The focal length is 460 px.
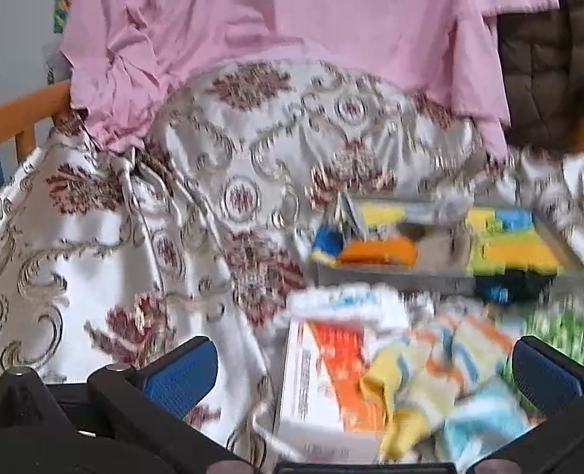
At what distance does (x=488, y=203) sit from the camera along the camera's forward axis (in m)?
0.753

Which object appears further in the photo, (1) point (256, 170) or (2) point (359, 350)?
(1) point (256, 170)

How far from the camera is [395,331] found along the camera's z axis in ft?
1.334

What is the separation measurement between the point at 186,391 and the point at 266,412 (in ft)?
0.736

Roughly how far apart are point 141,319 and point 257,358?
10.9 centimetres

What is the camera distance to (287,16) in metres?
1.069

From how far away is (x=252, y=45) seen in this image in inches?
41.85

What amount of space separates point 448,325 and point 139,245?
1.011 ft

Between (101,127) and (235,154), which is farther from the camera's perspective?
(101,127)

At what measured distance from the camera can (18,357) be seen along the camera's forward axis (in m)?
0.293

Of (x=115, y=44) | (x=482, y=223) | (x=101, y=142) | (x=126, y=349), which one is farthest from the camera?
(x=115, y=44)

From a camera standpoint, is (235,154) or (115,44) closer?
(235,154)

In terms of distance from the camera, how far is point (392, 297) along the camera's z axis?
1.477ft

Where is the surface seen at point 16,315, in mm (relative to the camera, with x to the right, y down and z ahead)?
(-234, 65, 331)

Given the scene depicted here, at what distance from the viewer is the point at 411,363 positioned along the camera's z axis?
35.2 centimetres

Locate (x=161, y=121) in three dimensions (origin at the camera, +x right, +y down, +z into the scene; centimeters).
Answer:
(-25.1, -21.4, 81.9)

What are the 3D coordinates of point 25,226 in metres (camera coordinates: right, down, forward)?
(-0.307, -0.010, 0.459)

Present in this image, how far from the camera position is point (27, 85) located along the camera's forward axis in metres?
1.161

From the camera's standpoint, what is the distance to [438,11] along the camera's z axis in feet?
3.411

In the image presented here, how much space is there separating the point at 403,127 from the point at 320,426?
25.08 inches

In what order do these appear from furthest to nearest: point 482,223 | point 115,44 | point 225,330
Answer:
point 115,44 > point 482,223 > point 225,330

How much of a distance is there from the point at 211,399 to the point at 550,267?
0.494 m

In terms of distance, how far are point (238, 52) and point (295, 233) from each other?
57.2 cm
